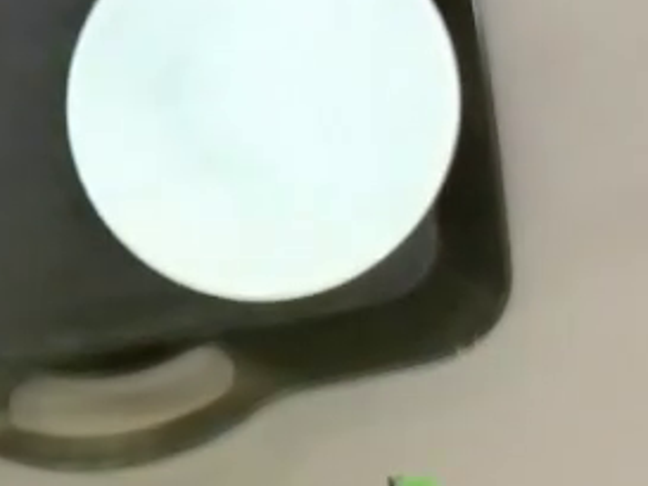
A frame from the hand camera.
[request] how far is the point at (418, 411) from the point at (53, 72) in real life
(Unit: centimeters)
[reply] Around 18.9 cm.
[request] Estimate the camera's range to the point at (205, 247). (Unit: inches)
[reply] 9.7 in or so.
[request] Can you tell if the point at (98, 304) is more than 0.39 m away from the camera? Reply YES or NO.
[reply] NO
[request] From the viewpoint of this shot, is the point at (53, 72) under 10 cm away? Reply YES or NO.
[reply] NO
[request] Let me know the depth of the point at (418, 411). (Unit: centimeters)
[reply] The point at (418, 411) sits about 33.6 cm away.
